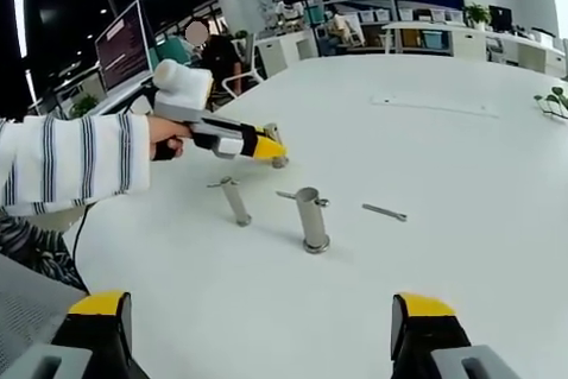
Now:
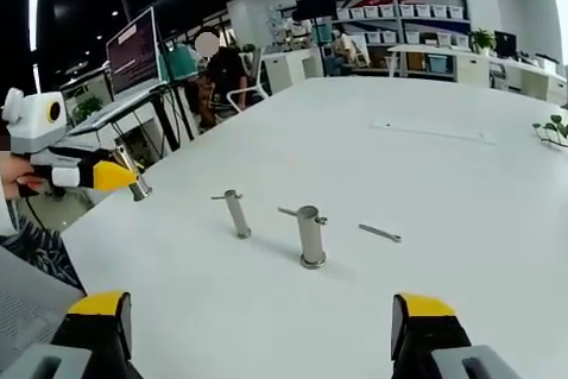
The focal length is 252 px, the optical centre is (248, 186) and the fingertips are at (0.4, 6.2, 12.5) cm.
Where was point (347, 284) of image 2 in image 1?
[351, 269]
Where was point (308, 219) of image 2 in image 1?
[308, 201]
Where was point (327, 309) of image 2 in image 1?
[332, 296]
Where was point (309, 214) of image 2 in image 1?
[309, 196]
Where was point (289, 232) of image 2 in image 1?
[289, 216]
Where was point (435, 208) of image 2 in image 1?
[439, 184]
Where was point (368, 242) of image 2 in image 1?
[373, 223]
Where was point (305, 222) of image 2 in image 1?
[305, 205]
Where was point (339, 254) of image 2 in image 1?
[342, 237]
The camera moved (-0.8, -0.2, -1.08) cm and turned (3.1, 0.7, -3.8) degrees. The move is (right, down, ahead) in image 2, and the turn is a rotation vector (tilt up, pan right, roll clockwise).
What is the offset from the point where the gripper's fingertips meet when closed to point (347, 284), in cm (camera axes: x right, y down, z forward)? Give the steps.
Match in image 1: (351, 269)
Lens distortion: too large to triangulate
Depth ≈ 20.8 cm
Right of the camera ≈ 9.1 cm
Down from the camera ≈ 9.1 cm
From the fingertips = (right, down, depth) - fingertips = (9.1, 9.1, 20.8) - (0.4, 6.2, 12.5) = (8.7, 2.9, 8.3) cm
Between the fingers? no
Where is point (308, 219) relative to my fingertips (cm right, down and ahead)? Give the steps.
Match in image 1: (308, 201)
Lens distortion: small
Corrected for the turn = (308, 201) rotated by (-3.1, -0.7, 3.8) degrees = (303, 219)
Shift in x = 303 - 308 = -5 px, too small to triangulate
Depth ≈ 20.7 cm
Right of the camera = (x - centre x) · depth / focal length = (308 - 248) · 20.7 / 252 = 4.9 cm
Down from the camera = (y - centre y) · depth / focal length = (219 - 186) · 20.7 / 252 = 2.7 cm
From the fingertips = (right, down, depth) - fingertips = (4.9, 2.7, 20.7) - (0.4, 6.2, 12.5) = (4.5, -3.5, 8.2) cm
Between the fingers? no
